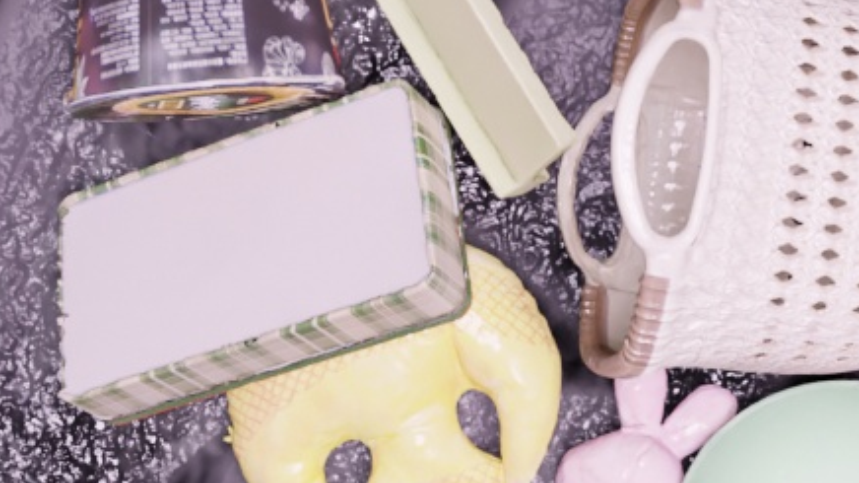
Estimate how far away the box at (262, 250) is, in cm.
86.3
